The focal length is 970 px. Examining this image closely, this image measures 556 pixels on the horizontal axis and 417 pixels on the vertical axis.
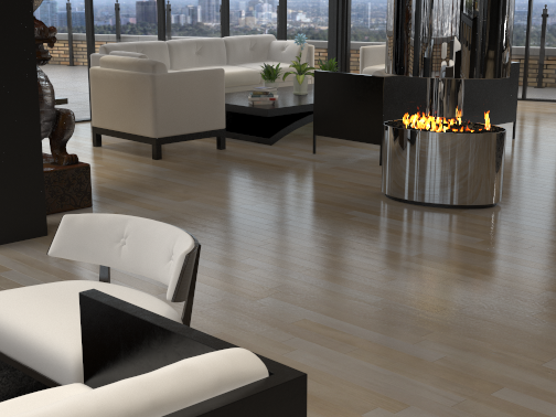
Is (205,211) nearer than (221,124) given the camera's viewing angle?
Yes

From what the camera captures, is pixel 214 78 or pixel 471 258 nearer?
pixel 471 258

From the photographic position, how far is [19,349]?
10.6 ft

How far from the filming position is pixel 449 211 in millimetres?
6710

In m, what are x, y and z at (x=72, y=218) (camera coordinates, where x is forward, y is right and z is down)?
(3.76, -0.80, 0.04)

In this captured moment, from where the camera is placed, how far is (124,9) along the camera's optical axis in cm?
1103

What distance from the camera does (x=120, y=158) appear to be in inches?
341

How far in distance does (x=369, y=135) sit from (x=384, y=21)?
5287mm

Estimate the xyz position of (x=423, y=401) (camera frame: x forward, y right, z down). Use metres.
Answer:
(3.69, 0.55, 0.73)

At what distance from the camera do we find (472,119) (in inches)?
267

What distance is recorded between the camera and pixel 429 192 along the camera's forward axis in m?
6.79

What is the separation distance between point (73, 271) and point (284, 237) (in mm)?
1370

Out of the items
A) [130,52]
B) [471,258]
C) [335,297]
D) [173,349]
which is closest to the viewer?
[173,349]

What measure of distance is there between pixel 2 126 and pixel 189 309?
276 cm

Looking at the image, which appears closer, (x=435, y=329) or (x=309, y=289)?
(x=435, y=329)

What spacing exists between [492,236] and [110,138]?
4809 mm

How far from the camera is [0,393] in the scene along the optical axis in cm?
369

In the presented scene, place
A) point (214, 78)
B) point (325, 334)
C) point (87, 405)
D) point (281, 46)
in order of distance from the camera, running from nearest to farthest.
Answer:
point (87, 405), point (325, 334), point (214, 78), point (281, 46)

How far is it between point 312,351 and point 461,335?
2.30 ft

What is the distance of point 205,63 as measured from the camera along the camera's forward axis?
37.7 feet

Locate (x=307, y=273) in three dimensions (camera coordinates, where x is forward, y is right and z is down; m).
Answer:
(5.30, 0.16, 0.35)

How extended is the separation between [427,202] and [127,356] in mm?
4592

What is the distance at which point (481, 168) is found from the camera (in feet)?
21.9
